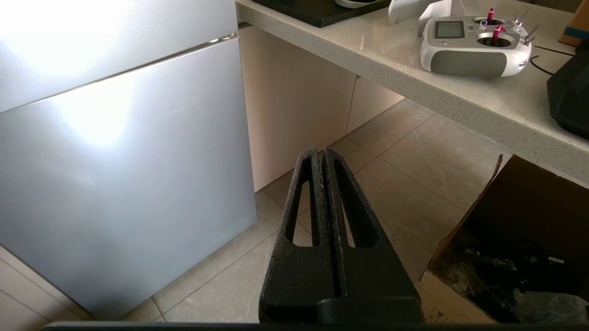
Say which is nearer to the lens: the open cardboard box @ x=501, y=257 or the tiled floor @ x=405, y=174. open cardboard box
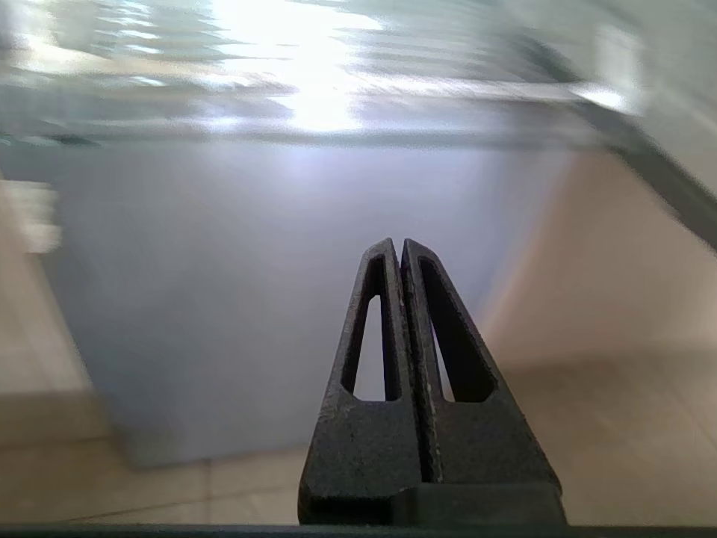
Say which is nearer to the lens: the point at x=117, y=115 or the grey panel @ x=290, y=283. point at x=117, y=115
